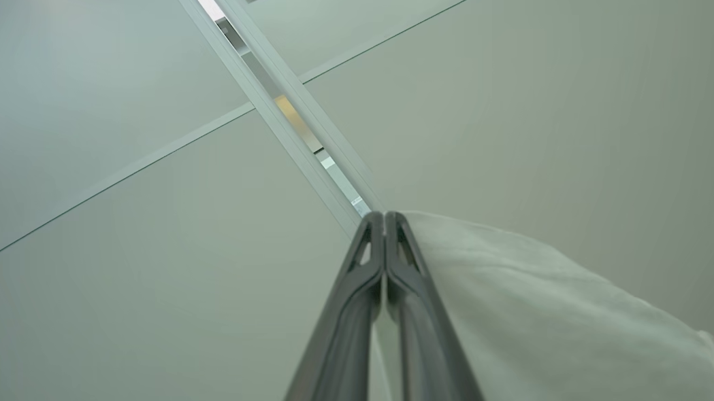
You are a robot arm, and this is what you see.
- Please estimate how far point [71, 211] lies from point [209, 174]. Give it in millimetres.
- About 211mm.
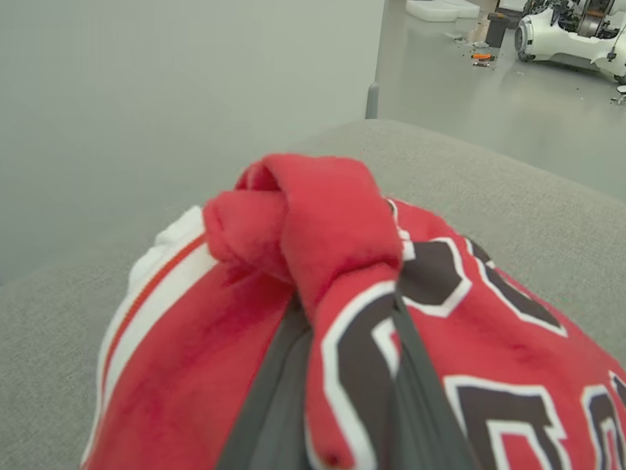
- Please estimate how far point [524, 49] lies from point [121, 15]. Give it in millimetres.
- About 2221mm.
